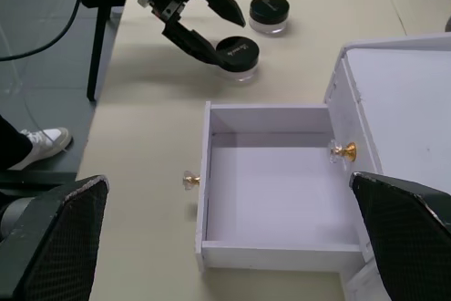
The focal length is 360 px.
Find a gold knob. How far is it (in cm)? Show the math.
Pixel: (349, 151)
Edges: (331, 151), (356, 151)
Size in pixels = 356 - 331 = 25 px
Real size: about 1.7 cm
Distance from the camera = focal length * real size / size in pixels = 360 * 1.7 / 25 = 24.5 cm
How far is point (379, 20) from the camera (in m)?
0.484
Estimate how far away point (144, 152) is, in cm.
37.5
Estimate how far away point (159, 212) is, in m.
0.334
